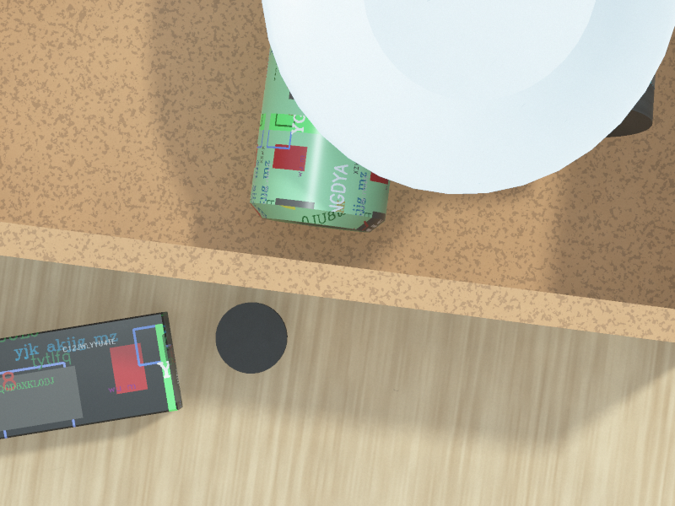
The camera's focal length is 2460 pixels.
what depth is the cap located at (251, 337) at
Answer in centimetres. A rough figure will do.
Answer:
The distance from the camera to the cap located at (251, 337) is 112 centimetres.
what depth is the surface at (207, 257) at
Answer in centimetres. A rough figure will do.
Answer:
The distance from the camera to the surface at (207, 257) is 102 centimetres.
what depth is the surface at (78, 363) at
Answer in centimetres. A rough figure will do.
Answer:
The distance from the camera to the surface at (78, 363) is 110 centimetres.
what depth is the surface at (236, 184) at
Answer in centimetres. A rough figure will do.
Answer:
The distance from the camera to the surface at (236, 184) is 114 centimetres.
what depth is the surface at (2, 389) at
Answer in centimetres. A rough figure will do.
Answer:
The distance from the camera to the surface at (2, 389) is 110 centimetres.
